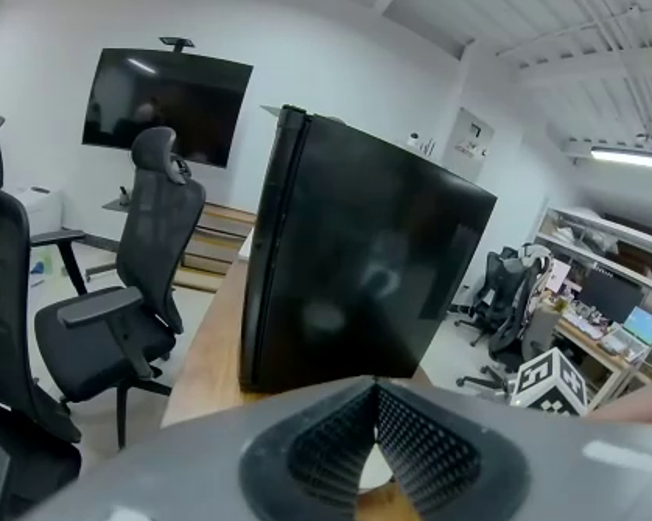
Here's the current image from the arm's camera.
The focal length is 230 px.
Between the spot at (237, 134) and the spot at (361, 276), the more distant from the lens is the spot at (237, 134).
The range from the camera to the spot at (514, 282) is 1826 mm.
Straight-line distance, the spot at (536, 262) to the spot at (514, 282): 882 mm.
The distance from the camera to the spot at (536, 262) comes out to 1126 mm.
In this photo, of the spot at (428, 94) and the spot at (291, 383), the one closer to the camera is the spot at (291, 383).
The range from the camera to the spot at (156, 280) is 804 mm.
